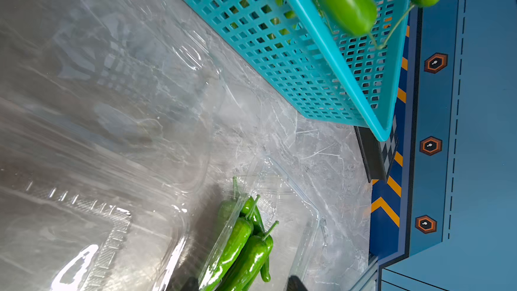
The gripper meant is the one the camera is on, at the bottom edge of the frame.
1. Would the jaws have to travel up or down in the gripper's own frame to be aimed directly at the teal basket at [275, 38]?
up
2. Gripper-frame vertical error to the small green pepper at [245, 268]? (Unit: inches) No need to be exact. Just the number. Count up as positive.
-3
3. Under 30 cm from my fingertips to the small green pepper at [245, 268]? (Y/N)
Y.
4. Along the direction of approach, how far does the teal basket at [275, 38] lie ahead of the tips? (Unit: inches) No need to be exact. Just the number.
5
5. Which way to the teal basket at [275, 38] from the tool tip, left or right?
right
